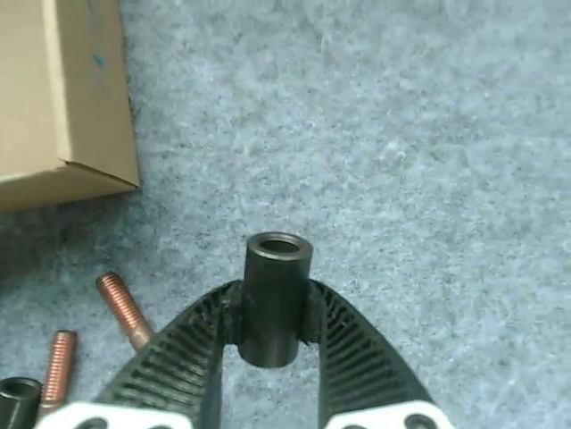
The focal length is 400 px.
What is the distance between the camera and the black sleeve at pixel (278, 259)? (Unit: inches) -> It's roughly 4.1 in from the lens.
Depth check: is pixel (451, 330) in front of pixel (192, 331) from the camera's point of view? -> no
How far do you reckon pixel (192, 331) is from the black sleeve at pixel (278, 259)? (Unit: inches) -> Estimated: 1.1 in.
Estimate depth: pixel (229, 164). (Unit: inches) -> Roughly 7.0 in.
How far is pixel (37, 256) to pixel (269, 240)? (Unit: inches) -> Best guess: 4.9 in.
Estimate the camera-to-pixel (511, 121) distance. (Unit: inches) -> Pixel (511, 121) sits about 6.8 in away.
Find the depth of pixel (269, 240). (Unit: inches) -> Estimated at 4.7 in.
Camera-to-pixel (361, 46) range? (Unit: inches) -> Close to 7.0 in.
